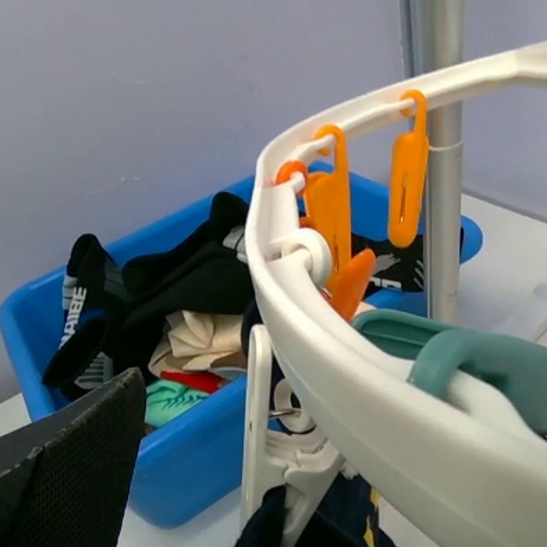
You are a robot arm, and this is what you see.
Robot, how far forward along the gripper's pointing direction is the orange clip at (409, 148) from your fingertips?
14.9 centimeters

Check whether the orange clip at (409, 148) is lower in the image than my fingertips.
no

